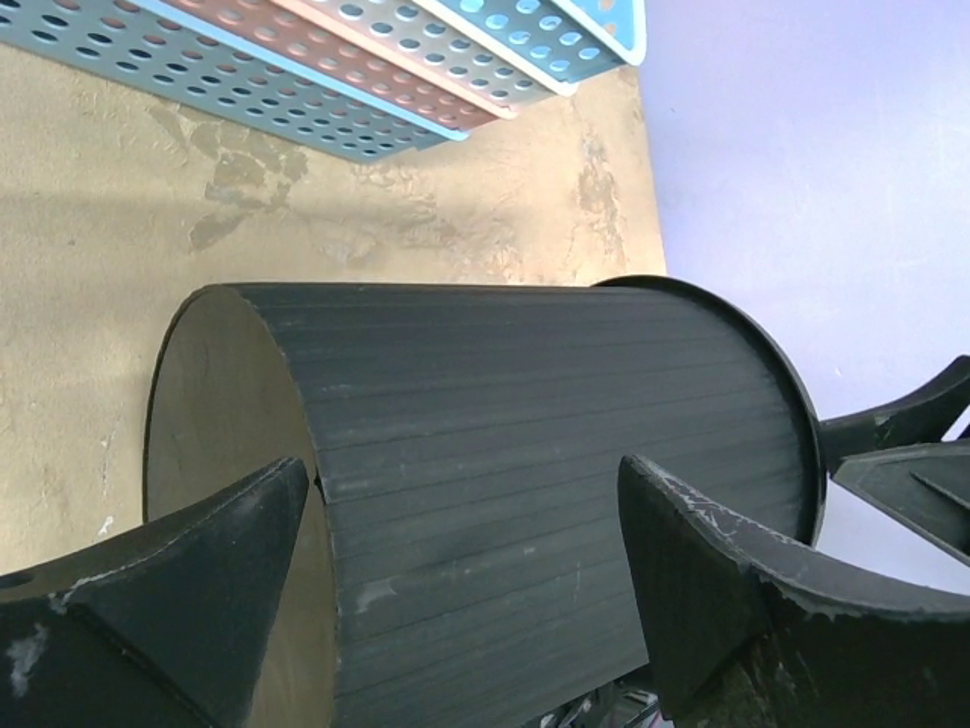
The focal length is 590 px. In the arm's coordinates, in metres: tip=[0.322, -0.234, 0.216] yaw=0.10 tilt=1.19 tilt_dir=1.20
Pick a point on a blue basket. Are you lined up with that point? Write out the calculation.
Blue basket: pixel (156, 49)
Where the gripper would land if lowered straight down: (415, 467)
Gap right in the image ≈ -0.031 m
Gap up in the image ≈ 0.171 m
Image right, in the arm's axes = (cos(yaw), sin(yaw)) = (cos(0.10), sin(0.10)) = (0.995, 0.100)
Image up, in the arm's axes = (-sin(yaw), cos(yaw)) = (-0.100, 0.995)
Move = gap right * image right + gap up * image up = -0.031 * (0.995, 0.100) + 0.171 * (-0.100, 0.995) = (-0.048, 0.167) m
New position = tip + move = (0.322, -0.234) + (-0.048, 0.167) = (0.274, -0.067) m
Length of the move = sqrt((-0.048)^2 + 0.167^2) = 0.174 m
Lined up (within 0.02 m)? 0.174 >= 0.02, so no
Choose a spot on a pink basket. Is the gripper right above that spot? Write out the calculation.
Pink basket: pixel (396, 79)
Where the gripper would land if lowered straight down: (415, 467)
Gap right in the image ≈ 0.053 m (as if seen from straight overhead; perspective puts the point's pixel left of the landing spot)
Gap up in the image ≈ 0.176 m
Image right, in the arm's axes = (cos(yaw), sin(yaw)) = (cos(0.10), sin(0.10)) = (0.995, 0.100)
Image up, in the arm's axes = (-sin(yaw), cos(yaw)) = (-0.100, 0.995)
Move = gap right * image right + gap up * image up = 0.053 * (0.995, 0.100) + 0.176 * (-0.100, 0.995) = (0.035, 0.180) m
New position = tip + move = (0.322, -0.234) + (0.035, 0.180) = (0.357, -0.054) m
Length of the move = sqrt(0.035^2 + 0.180^2) = 0.183 m
Lined up (within 0.02 m)? 0.183 >= 0.02, so no
